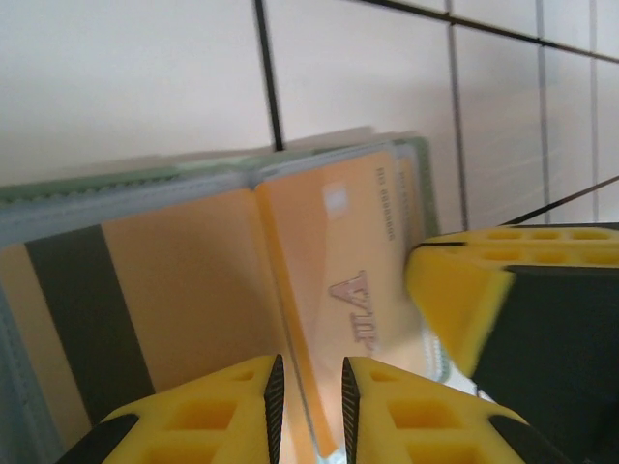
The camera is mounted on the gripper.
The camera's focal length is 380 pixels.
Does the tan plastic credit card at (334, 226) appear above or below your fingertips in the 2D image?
above
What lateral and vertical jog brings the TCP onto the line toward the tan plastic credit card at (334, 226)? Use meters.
right by 0.006 meters, then up by 0.023 meters
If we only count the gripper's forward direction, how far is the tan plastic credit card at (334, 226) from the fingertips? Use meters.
0.035 meters
